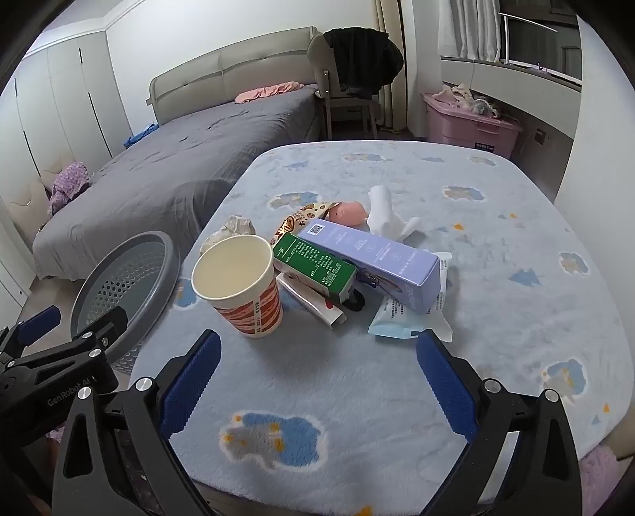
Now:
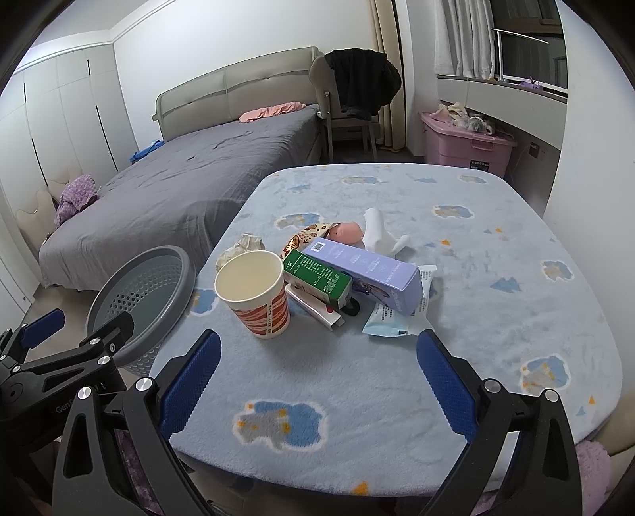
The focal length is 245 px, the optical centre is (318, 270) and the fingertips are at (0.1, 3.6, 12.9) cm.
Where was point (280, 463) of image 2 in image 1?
[273, 484]
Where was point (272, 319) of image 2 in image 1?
[261, 317]
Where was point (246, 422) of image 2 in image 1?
[234, 436]
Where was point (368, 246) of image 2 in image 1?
[373, 229]
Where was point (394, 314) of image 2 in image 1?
[406, 312]
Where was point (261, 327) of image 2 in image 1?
[249, 326]
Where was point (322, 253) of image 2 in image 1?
[321, 237]
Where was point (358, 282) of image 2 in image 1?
[364, 273]
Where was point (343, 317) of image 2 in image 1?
[345, 313]
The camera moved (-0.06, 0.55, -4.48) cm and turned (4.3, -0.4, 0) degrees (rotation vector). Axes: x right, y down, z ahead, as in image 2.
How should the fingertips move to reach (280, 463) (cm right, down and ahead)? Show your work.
In image 1: (273, 484)
Lens distortion: too large to triangulate
Depth by eye ≈ 16.7 cm
Right of the camera ≈ -3.5 cm
Down from the camera ≈ 17.3 cm
From the fingertips = (right, down, depth) - fingertips = (-3.5, 17.3, 16.7) - (0.1, 3.6, 12.9) = (-3.6, 13.7, 3.8) cm
Would the fingertips close on that exact spot? no
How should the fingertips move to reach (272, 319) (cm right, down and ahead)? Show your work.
In image 1: (261, 317)
Lens distortion: small
Corrected for the turn = (261, 317) rotated by (-4.3, 0.4, 0) degrees = (262, 336)
Parallax in y = 336 - 319 = 17 px
Pixels from centre = 336 - 270 = 66 px
Depth = (focal length × move down - pixels from centre × move ahead) / parallax = (245 × 0.55 - 66 × (-4.48)) / 17 = (134.75 - (-295.68)) / 17 = 430.43 / 17 = 25.3 cm
Right of the camera ≈ -5.0 cm
Down from the camera ≈ 5.2 cm
From the fingertips = (right, down, depth) - fingertips = (-5.0, 5.2, 25.3) - (0.1, 3.6, 12.9) = (-5.1, 1.6, 12.4) cm
Would the fingertips close on that exact spot? no
